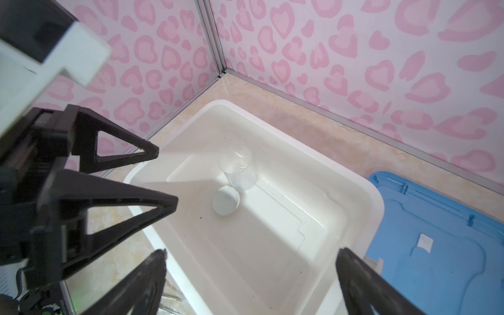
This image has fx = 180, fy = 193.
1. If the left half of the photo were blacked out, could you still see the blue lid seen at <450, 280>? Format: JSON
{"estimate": "yes"}
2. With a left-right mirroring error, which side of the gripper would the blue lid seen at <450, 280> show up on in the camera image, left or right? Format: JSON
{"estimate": "left"}
